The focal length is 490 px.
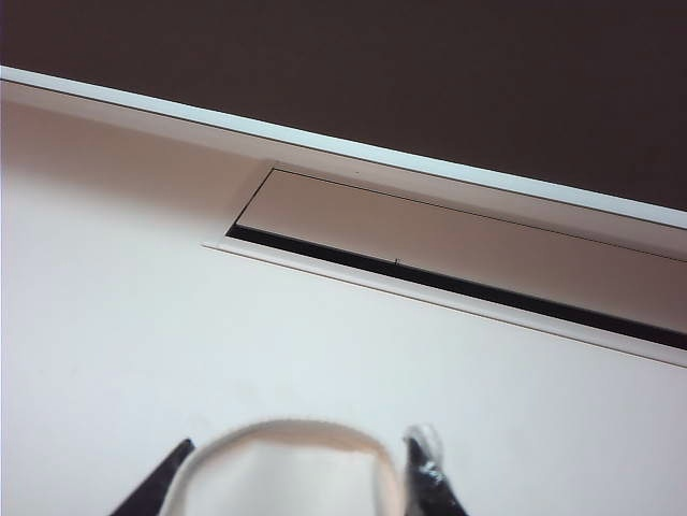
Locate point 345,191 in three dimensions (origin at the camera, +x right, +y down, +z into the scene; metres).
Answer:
(-0.004, -0.053, 0.402)

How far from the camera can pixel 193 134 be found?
0.443 metres

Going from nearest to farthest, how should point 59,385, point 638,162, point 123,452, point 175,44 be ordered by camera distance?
point 123,452, point 59,385, point 638,162, point 175,44

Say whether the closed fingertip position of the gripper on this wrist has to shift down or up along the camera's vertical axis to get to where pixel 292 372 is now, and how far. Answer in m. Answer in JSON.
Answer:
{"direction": "down", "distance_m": 0.028}

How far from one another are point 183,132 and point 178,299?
201 mm

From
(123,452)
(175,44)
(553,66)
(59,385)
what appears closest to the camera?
(123,452)

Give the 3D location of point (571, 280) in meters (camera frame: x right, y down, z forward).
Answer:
(0.158, 0.017, 0.349)

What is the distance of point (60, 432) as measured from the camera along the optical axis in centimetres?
23.9

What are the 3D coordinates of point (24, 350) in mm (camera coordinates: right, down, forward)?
(-179, 52, 269)

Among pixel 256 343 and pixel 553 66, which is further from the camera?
pixel 553 66

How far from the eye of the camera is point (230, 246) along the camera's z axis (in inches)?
13.47

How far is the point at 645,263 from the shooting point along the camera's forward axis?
370mm

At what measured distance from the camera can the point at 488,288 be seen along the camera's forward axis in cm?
33.5

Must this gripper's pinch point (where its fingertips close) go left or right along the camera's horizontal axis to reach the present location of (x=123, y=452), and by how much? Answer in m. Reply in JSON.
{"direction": "left", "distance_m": 0.099}

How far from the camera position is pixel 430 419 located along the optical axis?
0.261m

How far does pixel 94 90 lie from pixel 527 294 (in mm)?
426

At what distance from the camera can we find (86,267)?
31.7 centimetres

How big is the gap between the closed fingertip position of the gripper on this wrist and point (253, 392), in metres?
0.178

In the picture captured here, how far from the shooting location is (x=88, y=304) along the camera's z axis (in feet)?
0.971

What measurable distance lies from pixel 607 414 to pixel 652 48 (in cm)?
23.3

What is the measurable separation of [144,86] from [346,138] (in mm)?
185

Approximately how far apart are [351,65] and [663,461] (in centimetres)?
32.4

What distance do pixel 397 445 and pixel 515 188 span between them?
0.258 metres

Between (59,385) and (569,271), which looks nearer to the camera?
(59,385)

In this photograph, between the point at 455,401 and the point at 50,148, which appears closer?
the point at 455,401

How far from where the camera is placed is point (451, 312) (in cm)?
31.8

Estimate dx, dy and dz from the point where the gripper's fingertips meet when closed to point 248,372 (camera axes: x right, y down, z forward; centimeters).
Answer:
(-4.8, 2.7, 17.7)
